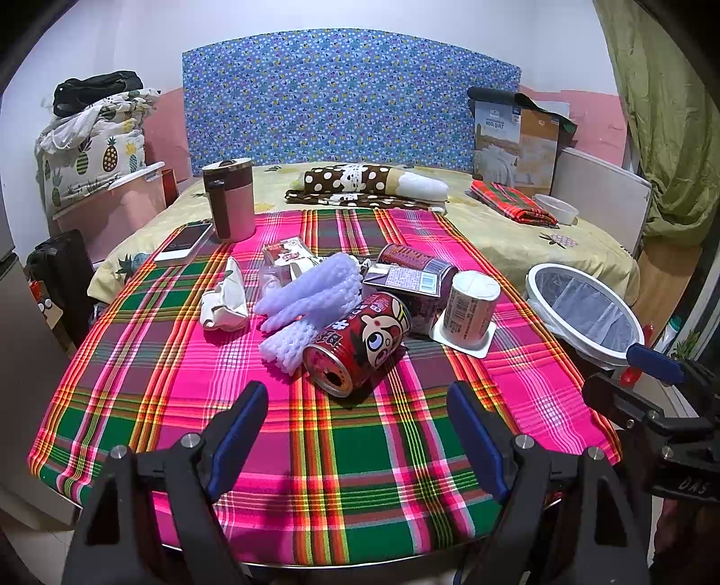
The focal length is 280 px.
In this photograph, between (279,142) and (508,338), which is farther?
(279,142)

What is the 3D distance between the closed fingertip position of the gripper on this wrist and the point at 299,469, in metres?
0.083

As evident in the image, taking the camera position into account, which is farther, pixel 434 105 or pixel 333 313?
pixel 434 105

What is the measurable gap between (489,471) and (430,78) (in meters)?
1.673

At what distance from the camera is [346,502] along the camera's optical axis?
142 mm

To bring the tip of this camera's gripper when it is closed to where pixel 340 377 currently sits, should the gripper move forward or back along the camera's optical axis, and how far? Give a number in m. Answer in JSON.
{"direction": "forward", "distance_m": 0.062}

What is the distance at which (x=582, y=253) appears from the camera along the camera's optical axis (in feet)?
2.255

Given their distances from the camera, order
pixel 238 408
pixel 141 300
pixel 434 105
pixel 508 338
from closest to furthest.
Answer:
pixel 238 408 → pixel 508 338 → pixel 141 300 → pixel 434 105

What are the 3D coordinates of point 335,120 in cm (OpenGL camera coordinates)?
(-10.7, 98.3, -119.5)

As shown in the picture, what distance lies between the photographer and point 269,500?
13.8 cm

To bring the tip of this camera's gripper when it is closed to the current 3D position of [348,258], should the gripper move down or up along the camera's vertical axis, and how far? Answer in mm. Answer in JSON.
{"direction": "up", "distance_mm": 76}

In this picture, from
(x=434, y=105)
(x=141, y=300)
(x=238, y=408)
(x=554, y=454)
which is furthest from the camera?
(x=434, y=105)

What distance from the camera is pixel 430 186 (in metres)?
0.751

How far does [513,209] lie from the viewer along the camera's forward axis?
81.8cm

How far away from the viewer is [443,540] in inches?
4.64

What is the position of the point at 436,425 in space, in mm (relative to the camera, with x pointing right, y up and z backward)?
(60, -86, -189)

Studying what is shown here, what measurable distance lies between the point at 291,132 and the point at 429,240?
3.922ft

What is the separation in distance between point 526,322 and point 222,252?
17.45 inches

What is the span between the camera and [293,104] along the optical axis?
43.68 inches

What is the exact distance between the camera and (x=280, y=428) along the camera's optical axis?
0.600 ft

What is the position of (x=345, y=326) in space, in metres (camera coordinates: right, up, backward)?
(-0.008, -0.011, -0.201)

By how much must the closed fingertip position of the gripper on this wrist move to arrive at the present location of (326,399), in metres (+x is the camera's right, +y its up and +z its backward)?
(-0.022, -0.034, -0.076)

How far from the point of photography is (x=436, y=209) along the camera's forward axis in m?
0.778

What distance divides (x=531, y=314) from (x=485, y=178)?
1313 mm

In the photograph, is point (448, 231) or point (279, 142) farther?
point (279, 142)

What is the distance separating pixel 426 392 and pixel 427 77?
5.236 ft

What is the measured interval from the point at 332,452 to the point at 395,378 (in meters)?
0.084
